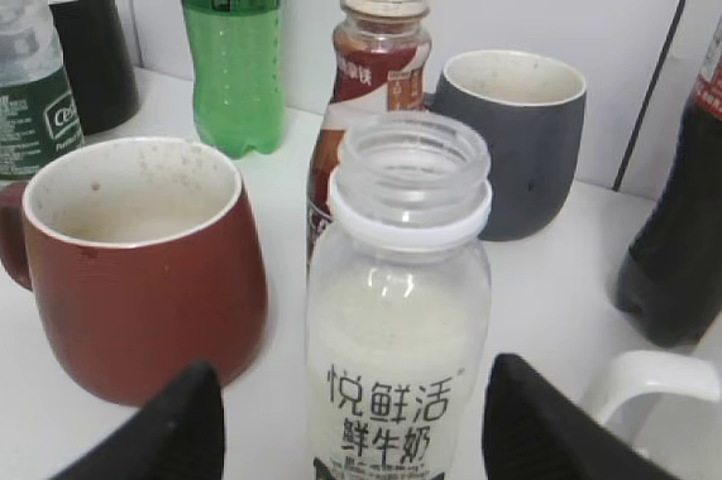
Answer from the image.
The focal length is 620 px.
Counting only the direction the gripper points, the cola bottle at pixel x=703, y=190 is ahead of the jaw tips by 14.2 centimeters.
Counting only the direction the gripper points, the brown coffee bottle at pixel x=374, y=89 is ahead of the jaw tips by 13.6 centimeters.
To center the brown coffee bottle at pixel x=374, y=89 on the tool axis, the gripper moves 0.9 centimeters right and 4.3 centimeters up.
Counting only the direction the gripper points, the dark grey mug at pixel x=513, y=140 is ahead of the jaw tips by 21.0 centimeters.
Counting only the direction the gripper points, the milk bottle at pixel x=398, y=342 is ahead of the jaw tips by 3.4 centimeters.
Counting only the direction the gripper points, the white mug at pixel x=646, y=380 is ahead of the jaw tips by 5.4 centimeters.
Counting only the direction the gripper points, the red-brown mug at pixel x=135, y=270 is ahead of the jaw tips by 9.2 centimeters.
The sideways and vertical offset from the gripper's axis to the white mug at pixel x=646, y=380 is 8.7 centimeters right and 3.1 centimeters down.
